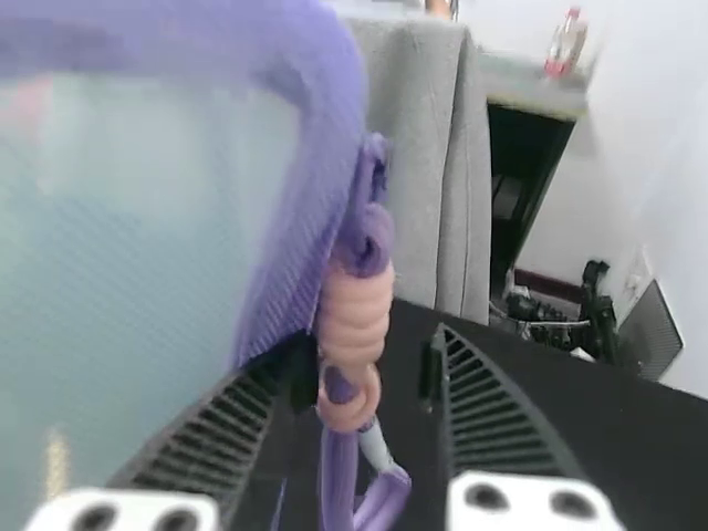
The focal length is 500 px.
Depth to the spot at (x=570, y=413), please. about 42.0 centimetres
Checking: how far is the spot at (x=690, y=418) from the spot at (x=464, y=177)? about 37.1 centimetres
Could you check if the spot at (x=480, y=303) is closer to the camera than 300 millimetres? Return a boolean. false
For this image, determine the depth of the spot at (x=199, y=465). about 9.1 centimetres
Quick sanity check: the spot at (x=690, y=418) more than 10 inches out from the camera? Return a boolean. true
